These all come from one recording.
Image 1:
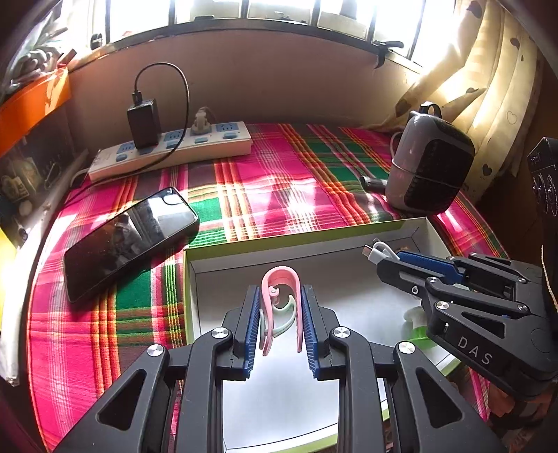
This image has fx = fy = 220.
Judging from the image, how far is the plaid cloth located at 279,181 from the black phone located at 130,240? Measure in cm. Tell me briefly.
~18.0 cm

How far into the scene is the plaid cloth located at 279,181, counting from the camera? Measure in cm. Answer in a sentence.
It's roughly 25.6 cm from the lens.

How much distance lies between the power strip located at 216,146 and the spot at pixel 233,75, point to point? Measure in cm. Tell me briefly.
Close to 19.6 cm.

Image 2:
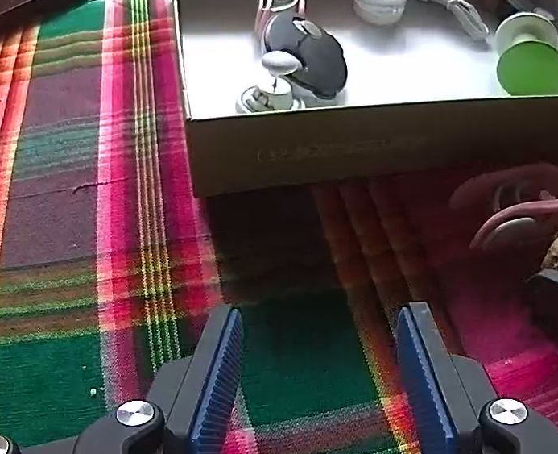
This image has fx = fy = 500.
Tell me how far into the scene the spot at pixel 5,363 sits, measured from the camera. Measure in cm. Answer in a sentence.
I'd say 13.2 cm.

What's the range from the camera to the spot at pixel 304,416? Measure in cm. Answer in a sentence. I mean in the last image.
The spot at pixel 304,416 sits about 13.0 cm away.

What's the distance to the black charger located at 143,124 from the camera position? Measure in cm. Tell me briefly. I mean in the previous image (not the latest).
About 21.9 cm from the camera.

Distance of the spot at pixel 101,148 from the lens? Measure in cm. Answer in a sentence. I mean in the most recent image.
I'd estimate 18.3 cm.

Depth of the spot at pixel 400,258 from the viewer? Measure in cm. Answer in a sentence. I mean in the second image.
The depth is 16.1 cm.

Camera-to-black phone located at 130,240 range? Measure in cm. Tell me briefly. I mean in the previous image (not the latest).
Approximately 16.9 cm.

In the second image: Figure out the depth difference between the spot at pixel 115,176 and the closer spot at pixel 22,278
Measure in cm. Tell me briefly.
Estimated 2.7 cm.

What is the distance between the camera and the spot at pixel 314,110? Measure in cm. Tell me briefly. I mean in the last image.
14.6 cm or so.

